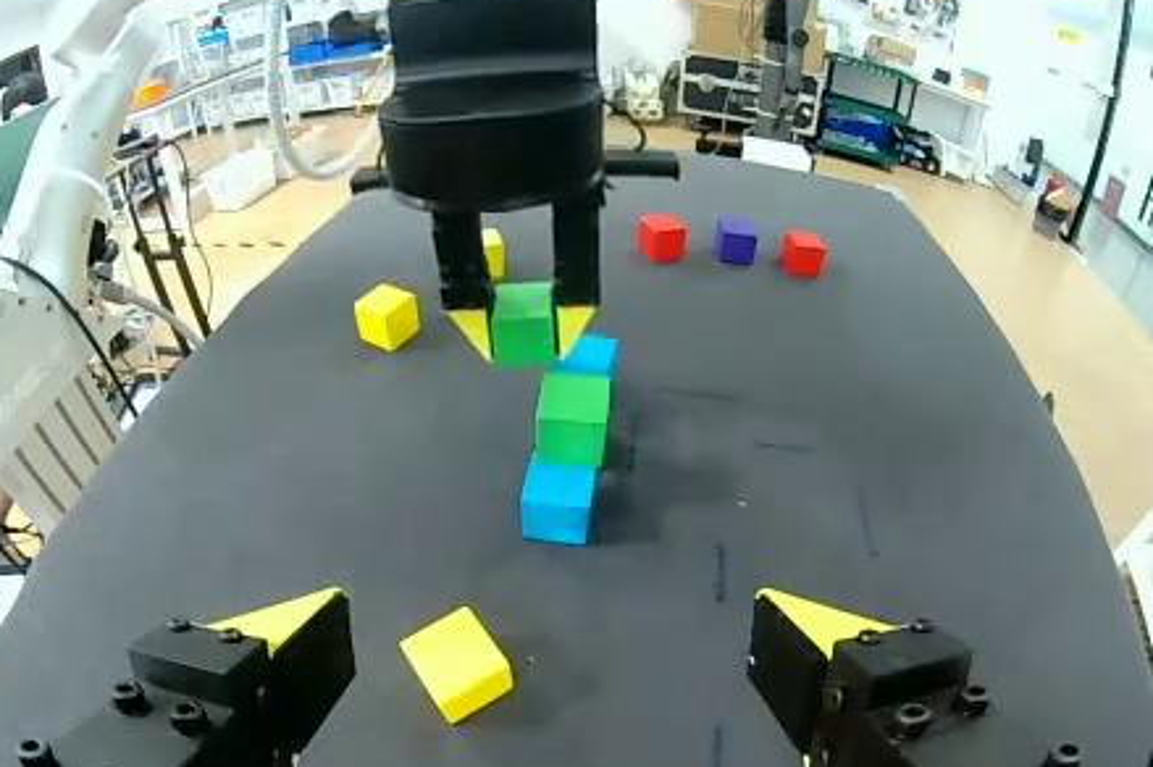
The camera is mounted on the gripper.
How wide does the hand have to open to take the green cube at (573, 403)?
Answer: 1.2 inches
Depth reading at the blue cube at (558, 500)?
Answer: 9.3 inches
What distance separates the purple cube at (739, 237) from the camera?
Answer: 17.4 inches
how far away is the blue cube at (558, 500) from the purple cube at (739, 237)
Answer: 12.3 inches
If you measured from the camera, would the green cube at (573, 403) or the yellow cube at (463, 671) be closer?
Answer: the yellow cube
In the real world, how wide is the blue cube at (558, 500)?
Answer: 1.2 inches
